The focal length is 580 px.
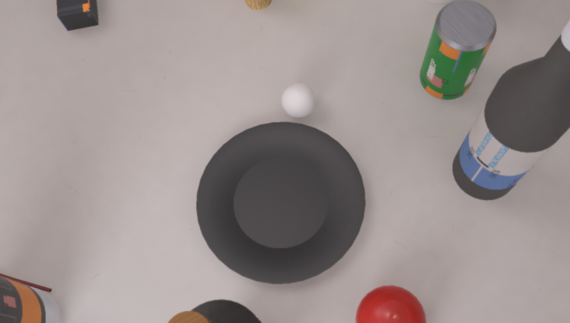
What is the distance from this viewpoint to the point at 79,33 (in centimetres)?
80.7

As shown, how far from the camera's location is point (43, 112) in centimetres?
76.5

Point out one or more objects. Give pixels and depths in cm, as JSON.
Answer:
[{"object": "ball", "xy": [298, 100], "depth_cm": 70.3}, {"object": "plate", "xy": [280, 202], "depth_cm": 69.6}, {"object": "can", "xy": [457, 49], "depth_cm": 62.7}, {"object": "bottle", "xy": [529, 111], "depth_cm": 49.9}]

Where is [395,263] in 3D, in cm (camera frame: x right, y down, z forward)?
(12.7, 11.7, 66.6)

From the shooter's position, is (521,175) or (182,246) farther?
(182,246)

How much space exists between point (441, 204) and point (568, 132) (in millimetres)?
186

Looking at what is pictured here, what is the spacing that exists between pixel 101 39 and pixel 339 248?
43.4 cm

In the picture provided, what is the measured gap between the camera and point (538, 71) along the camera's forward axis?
0.48 m

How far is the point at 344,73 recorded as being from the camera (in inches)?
29.89

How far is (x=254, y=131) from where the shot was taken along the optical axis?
28.41 inches

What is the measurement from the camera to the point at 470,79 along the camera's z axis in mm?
695

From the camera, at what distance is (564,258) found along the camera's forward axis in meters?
0.66

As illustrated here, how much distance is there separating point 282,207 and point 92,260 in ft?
0.77

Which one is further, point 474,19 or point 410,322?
point 474,19

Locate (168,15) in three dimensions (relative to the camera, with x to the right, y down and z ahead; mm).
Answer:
(-160, -202, 809)

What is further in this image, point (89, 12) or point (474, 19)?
point (89, 12)

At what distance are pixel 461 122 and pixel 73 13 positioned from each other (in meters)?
0.53

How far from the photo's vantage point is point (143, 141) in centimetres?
74.1
